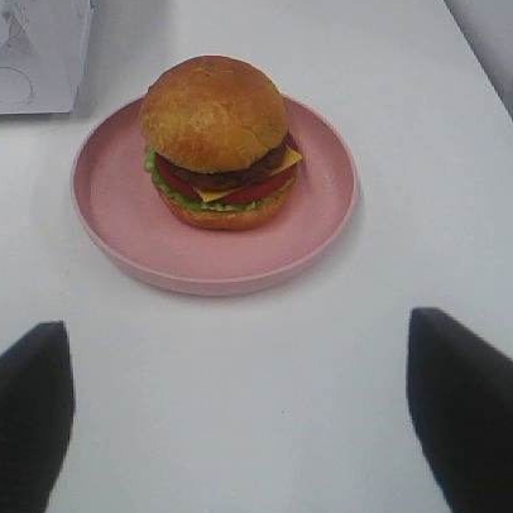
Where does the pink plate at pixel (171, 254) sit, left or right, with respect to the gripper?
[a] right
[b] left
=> [b] left
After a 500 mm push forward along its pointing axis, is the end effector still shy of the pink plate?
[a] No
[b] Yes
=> [a] No
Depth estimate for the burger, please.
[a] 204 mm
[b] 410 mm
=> [b] 410 mm
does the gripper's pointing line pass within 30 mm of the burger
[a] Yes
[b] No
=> [b] No
